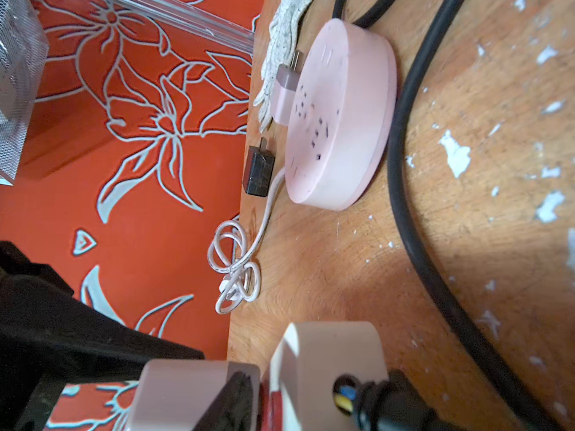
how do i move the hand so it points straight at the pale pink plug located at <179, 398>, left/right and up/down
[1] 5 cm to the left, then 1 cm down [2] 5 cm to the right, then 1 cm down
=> 1
